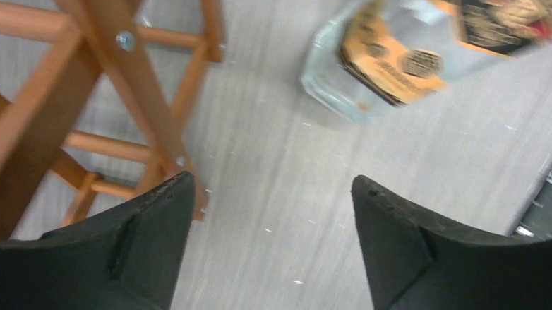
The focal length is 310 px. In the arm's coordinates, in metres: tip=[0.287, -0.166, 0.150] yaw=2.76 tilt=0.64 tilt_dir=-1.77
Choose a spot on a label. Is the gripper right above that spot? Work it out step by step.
Label: pixel (397, 70)
Spot straight below the gripper: (294, 127)
Gap right in the picture ≈ 0.063 m
Gap up in the picture ≈ 0.051 m
Picture right, in the arm's axes = (cos(yaw), sin(yaw)) = (cos(2.76), sin(2.76)) = (-0.928, 0.372)
Picture up, in the arm's axes = (-sin(yaw), cos(yaw)) = (-0.372, -0.928)
Move = gap right × picture right + gap up × picture up = 0.063 × (-0.928, 0.372) + 0.051 × (-0.372, -0.928) = (-0.077, -0.024) m
Target = tip + move = (0.287, -0.166) + (-0.077, -0.024) = (0.210, -0.190) m
Distance to move = √((-0.077)² + (-0.024)²) = 0.081 m
Lined up (within 0.02 m)? 0.081 ≥ 0.02, so no
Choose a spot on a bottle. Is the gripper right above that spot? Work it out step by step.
Bottle: pixel (434, 24)
Spot straight below the gripper: (294, 127)
Gap right in the picture ≈ 0.074 m
Gap up in the picture ≈ 0.073 m
Picture right, in the arm's axes = (cos(yaw), sin(yaw)) = (cos(2.76), sin(2.76)) = (-0.928, 0.372)
Picture up, in the arm's axes = (-sin(yaw), cos(yaw)) = (-0.372, -0.928)
Move = gap right × picture right + gap up × picture up = 0.074 × (-0.928, 0.372) + 0.073 × (-0.372, -0.928) = (-0.096, -0.040) m
Target = tip + move = (0.287, -0.166) + (-0.096, -0.040) = (0.191, -0.206) m
Distance to move = √((-0.096)² + (-0.040)²) = 0.104 m
Lined up (within 0.02 m)? 0.104 ≥ 0.02, so no
